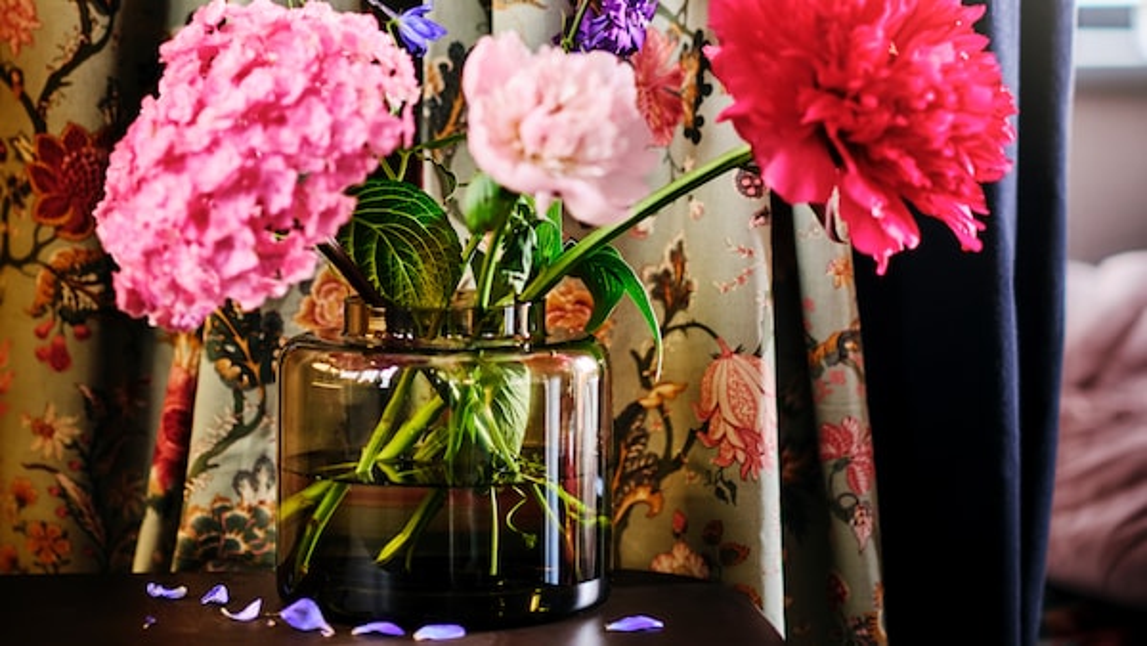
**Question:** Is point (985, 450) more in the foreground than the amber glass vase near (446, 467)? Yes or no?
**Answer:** No.

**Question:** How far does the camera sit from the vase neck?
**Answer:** ~987 millimeters.

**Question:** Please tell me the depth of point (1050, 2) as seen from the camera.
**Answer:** ~1239 millimeters.

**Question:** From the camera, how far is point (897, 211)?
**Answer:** ~893 millimeters.

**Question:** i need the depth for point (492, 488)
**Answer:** ~988 millimeters.

